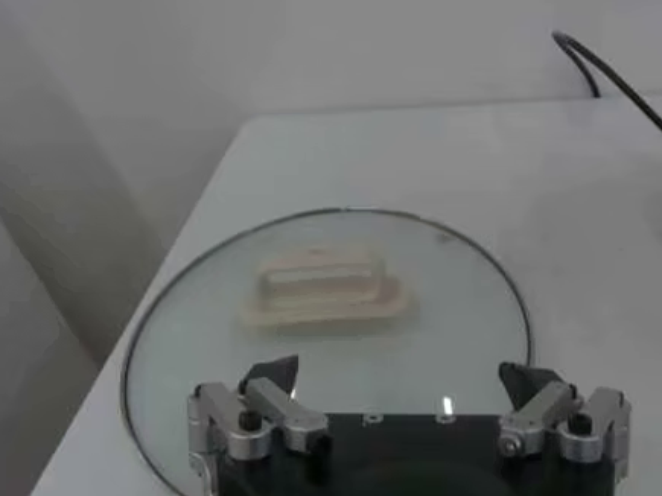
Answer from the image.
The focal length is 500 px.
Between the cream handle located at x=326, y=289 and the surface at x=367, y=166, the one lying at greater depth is the surface at x=367, y=166.
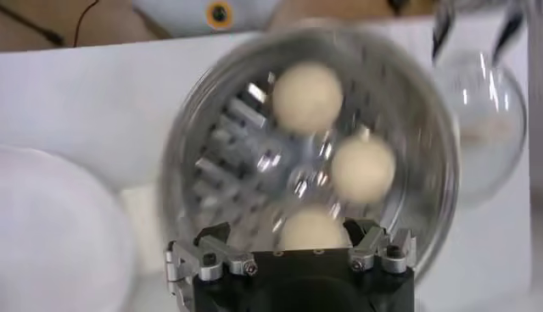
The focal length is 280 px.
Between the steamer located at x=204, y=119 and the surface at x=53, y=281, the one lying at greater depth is the surface at x=53, y=281.
